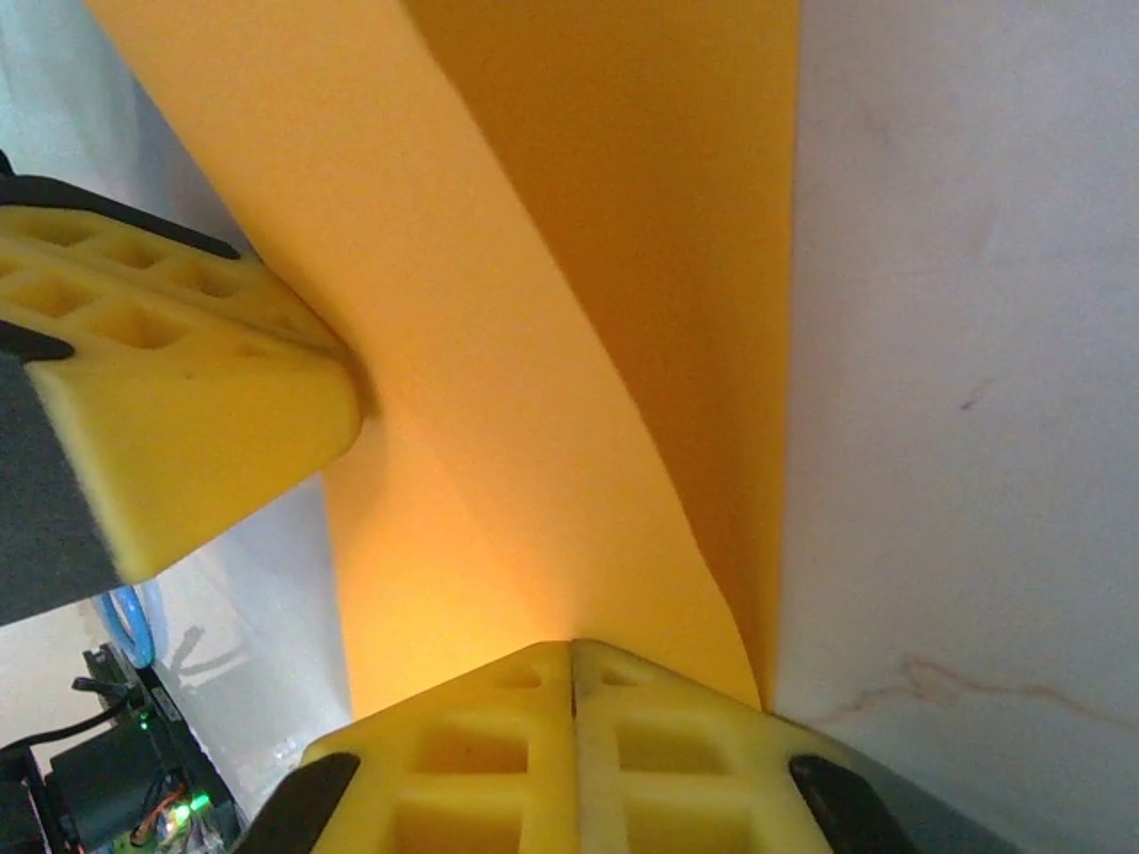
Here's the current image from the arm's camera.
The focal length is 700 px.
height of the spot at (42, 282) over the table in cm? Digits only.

3.8

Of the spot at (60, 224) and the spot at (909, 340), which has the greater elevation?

spot at (60, 224)

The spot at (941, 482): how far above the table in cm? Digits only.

0.0

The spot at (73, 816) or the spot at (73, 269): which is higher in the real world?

spot at (73, 816)

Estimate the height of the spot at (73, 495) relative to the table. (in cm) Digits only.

4.4

